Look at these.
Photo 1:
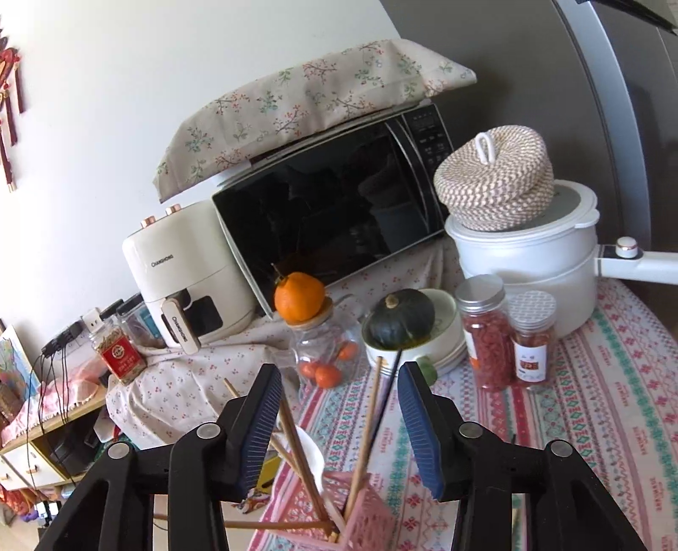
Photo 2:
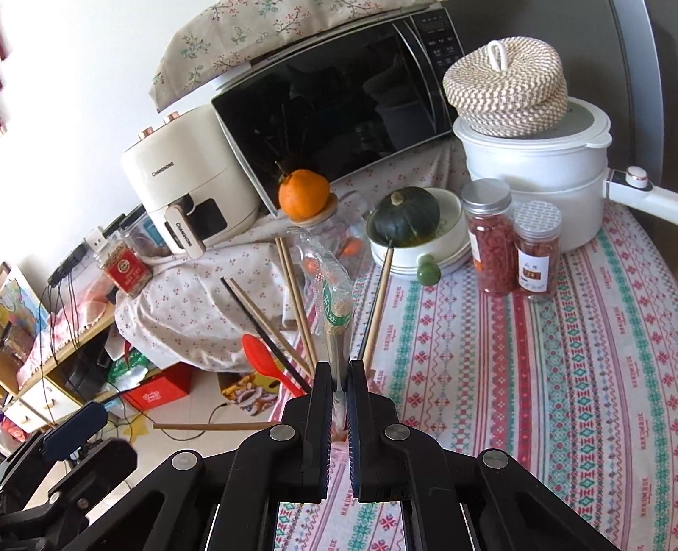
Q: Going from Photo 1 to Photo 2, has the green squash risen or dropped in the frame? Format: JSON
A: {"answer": "risen"}
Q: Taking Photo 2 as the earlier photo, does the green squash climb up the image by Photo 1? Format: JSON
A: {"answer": "no"}
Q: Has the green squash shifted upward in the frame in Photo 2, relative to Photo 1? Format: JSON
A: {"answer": "yes"}
